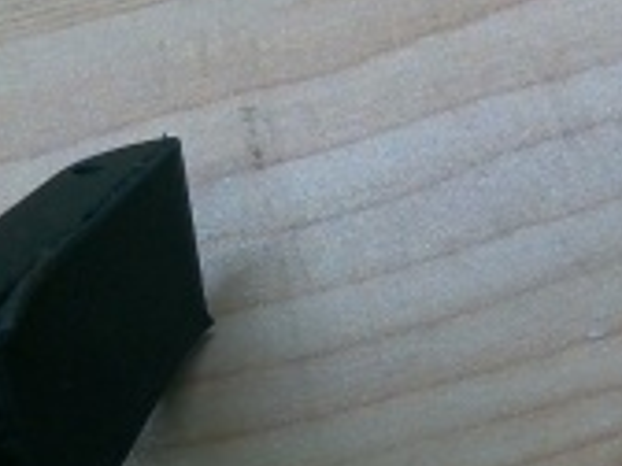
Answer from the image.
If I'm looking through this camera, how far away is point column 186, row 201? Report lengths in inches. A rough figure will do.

4 in

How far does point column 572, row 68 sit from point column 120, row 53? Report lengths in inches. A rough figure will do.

3 in

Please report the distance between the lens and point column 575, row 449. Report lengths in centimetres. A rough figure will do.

10 cm

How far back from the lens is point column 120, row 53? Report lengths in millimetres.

131 mm

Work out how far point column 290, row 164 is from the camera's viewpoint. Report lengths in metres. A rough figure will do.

0.12 m

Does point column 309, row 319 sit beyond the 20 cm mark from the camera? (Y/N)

N

